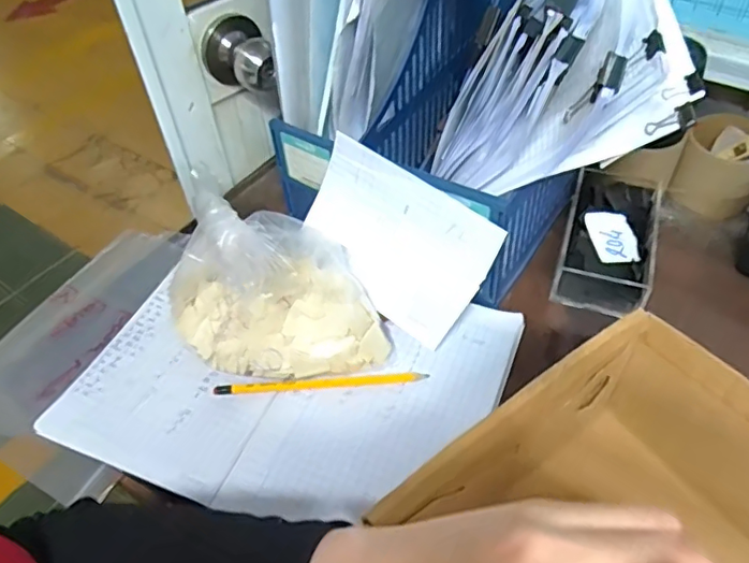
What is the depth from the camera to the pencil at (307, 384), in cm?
50.7
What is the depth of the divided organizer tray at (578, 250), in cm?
58.4
